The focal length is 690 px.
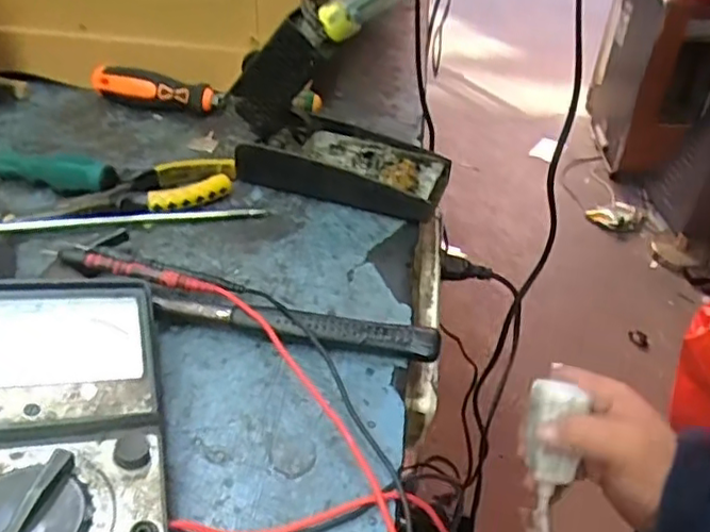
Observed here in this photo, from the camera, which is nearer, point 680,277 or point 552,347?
point 552,347

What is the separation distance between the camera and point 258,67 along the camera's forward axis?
0.509m

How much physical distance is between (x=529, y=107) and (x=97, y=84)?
216.9cm

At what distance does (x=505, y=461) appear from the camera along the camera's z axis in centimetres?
128.6

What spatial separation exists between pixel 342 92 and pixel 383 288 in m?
0.281

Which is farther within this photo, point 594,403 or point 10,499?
point 594,403

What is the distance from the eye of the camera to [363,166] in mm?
567

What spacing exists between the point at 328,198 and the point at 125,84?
23.8 centimetres

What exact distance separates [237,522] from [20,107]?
471 millimetres

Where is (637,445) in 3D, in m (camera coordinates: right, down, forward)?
(0.182, 0.115, 0.441)

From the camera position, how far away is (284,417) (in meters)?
0.383

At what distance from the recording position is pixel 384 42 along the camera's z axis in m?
0.781

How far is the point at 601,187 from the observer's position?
203.1 cm

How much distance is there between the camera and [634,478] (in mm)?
439

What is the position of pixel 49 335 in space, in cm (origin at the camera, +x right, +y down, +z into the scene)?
(-15.6, 3.6, 35.0)

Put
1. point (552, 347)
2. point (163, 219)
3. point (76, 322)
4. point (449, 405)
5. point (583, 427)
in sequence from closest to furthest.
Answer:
point (76, 322) < point (583, 427) < point (163, 219) < point (449, 405) < point (552, 347)

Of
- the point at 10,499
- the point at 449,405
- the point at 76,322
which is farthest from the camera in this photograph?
the point at 449,405

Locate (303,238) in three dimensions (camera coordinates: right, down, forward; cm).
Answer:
(-3.8, -2.0, 50.3)

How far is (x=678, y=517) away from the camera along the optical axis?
44.6 cm

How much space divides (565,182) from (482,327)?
0.707 meters

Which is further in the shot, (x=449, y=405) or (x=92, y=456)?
(x=449, y=405)

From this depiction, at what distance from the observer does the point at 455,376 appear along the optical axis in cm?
125.1

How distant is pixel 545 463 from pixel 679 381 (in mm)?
898
